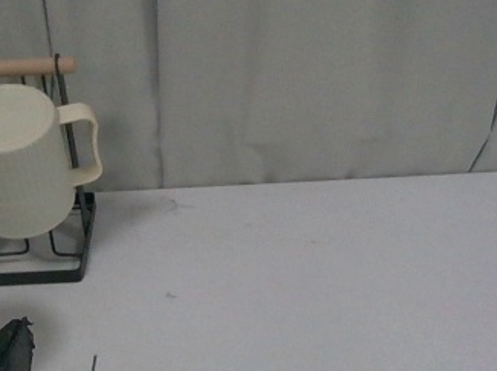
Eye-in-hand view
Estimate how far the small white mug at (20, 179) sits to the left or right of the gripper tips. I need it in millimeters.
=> To be in line with the small white mug at (20, 179), the fingertips should slide 144 mm to the left.
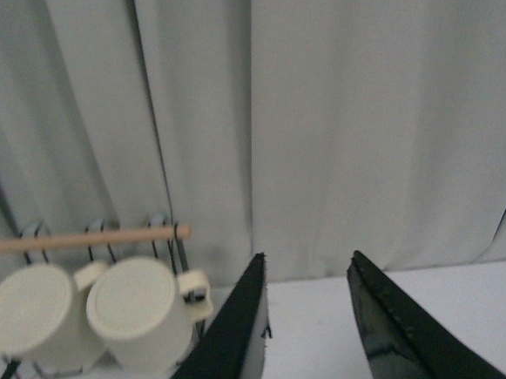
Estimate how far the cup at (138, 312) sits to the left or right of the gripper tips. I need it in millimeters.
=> To be in line with the cup at (138, 312), the fingertips should slide 107 mm to the left.
